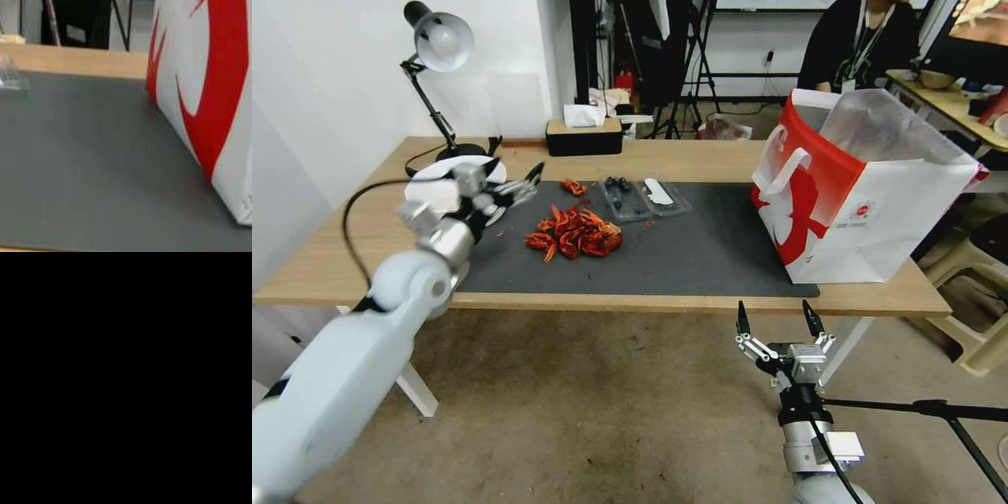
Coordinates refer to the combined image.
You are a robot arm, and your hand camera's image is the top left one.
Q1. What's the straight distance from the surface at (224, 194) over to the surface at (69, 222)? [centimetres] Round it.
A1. 11 centimetres

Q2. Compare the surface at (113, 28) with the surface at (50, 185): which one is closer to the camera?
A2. the surface at (50, 185)

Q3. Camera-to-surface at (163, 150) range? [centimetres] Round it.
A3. 36 centimetres

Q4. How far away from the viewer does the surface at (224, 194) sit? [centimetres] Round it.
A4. 27 centimetres

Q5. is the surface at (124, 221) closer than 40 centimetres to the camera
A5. yes

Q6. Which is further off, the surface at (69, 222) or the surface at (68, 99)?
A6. the surface at (68, 99)

